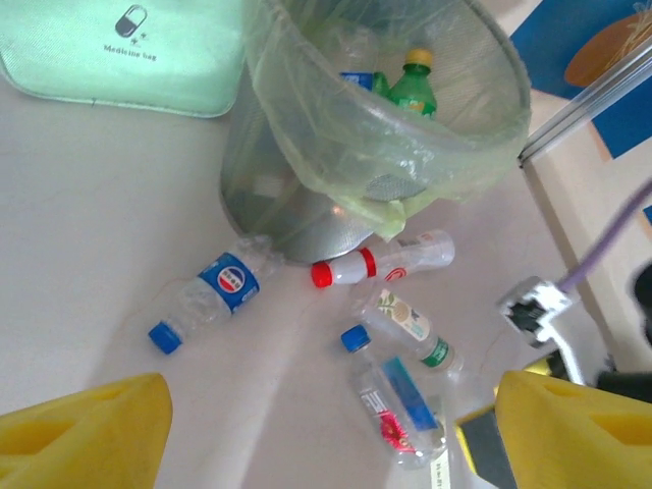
Q1. From this photo, how wide is the blue-capped bottle at (227, 284)? Reply in plain English.
A1. Best guess: 5.3 cm.

Q2. Length of the blue-capped bottle at (227, 284)? Reply in plain English.
A2. I'd put the blue-capped bottle at (227, 284) at 14.9 cm.

Q3. What's the z-distance of the pale green bag at (159, 55) from the camera? Reply in plain English.
A3. It's 45.0 cm away.

Q4. Any idea how far the blue-capped bottle at (227, 284) is from the pale green bag at (159, 55)? Reply in plain English.
A4. They're about 27.4 cm apart.

